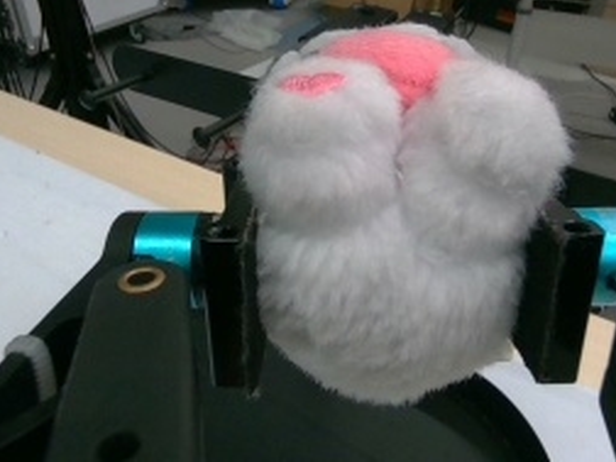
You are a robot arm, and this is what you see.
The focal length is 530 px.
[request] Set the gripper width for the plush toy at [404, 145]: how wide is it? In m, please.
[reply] ~0.047 m
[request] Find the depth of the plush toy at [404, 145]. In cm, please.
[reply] ~8.4 cm
